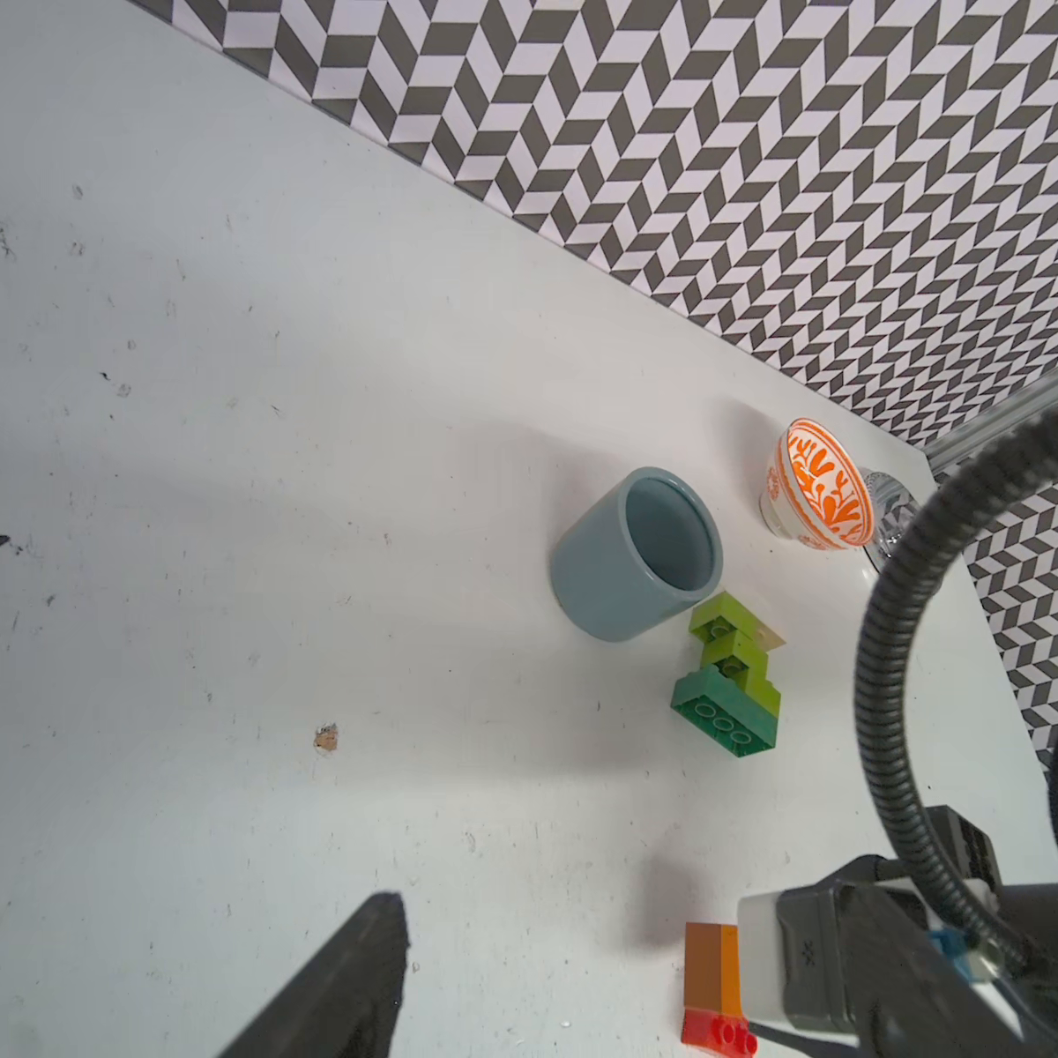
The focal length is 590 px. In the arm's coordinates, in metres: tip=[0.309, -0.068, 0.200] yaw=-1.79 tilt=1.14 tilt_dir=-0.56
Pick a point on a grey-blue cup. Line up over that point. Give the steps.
Grey-blue cup: at (614, 567)
Going straight down, the gripper lands at: (310, 938)
Gap right in the picture ≈ 0.101 m
Gap up in the picture ≈ 0.159 m
Picture right, in the arm's axes = (cos(yaw), sin(yaw)) = (cos(-1.79), sin(-1.79)) = (-0.217, -0.976)
Picture up, in the arm's axes = (-sin(yaw), cos(yaw)) = (0.976, -0.217)
Move = gap right × picture right + gap up × picture up = 0.101 × (-0.217, -0.976) + 0.159 × (0.976, -0.217) = (0.133, -0.133) m
New position = tip + move = (0.309, -0.068) + (0.133, -0.133) = (0.442, -0.201) m
Distance to move = √(0.133² + (-0.133)²) = 0.188 m
Lined up to begin with (within 0.02 m)? 0.188 ≥ 0.02, so no
